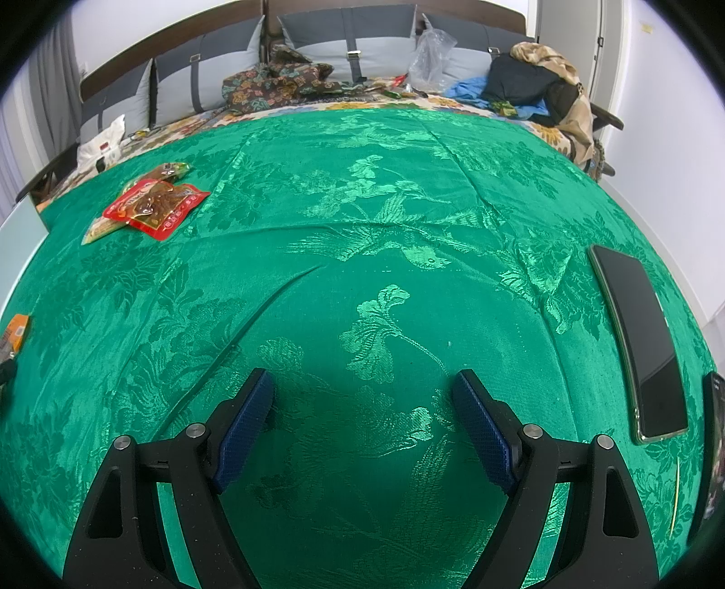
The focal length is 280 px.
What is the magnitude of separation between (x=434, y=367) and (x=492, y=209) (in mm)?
147

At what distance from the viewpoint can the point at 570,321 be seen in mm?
131

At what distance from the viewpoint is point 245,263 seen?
6.50 inches

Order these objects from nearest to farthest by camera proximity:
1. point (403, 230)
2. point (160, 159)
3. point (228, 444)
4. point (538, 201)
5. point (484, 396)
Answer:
1. point (228, 444)
2. point (484, 396)
3. point (403, 230)
4. point (538, 201)
5. point (160, 159)

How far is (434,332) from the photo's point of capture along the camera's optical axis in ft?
0.43

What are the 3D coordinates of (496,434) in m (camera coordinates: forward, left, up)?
(0.071, -0.042, -0.041)

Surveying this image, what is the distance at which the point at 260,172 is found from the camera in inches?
9.73

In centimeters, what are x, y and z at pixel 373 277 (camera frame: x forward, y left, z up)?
(15.4, -0.8, 1.3)

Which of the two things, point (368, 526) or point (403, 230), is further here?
point (403, 230)

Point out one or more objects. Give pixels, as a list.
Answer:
- dark phone (639,340)

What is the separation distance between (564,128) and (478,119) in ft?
2.11

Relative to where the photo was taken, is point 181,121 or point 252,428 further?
point 181,121

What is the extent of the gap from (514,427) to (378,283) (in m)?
0.10

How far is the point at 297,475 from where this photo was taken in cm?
9.3

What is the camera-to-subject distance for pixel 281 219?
19.2cm

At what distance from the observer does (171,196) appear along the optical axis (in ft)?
0.69

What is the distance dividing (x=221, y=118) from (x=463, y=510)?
3.504 ft

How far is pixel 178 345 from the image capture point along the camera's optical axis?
129mm
